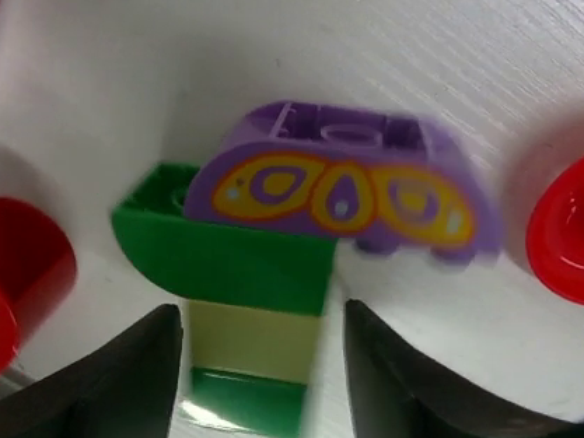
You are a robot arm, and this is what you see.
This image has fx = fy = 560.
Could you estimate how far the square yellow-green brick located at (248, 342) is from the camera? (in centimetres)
13.1
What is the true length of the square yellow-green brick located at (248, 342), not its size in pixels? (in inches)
1.2
